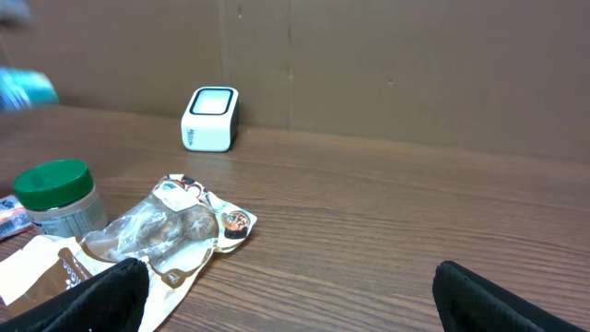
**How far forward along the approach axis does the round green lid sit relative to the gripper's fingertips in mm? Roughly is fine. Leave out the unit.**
194

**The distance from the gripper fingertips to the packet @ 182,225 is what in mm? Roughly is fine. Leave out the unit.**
264

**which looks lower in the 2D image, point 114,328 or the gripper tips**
point 114,328

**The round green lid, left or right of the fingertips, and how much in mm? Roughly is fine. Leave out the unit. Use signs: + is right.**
-242

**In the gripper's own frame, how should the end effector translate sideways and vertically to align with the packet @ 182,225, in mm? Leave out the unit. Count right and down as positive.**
-121, 125

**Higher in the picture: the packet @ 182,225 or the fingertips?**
the packet @ 182,225

